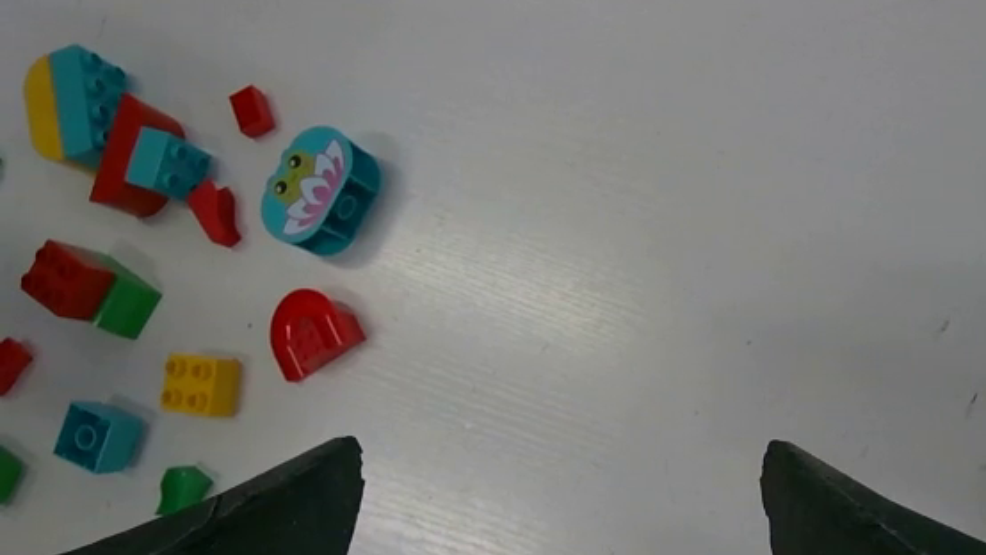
Would the yellow brick @ <203, 383> be too far away for the gripper fingertips to reach if they can move at most 40 centimeters in a straight line? no
Does a move to the right take the gripper toward the green brick @ <129, 306>? no
Horizontally in the photo, is the path from the blue rounded lego @ <326, 182> to the green brick @ <129, 306> to the right or to the left? left
The yellow brick @ <203, 383> won't move. To reach it, does the blue rounded lego @ <326, 182> go up or down in the image? down
In the photo, compared with the blue rounded lego @ <326, 182>, is the green brick @ <129, 306> down or up? down
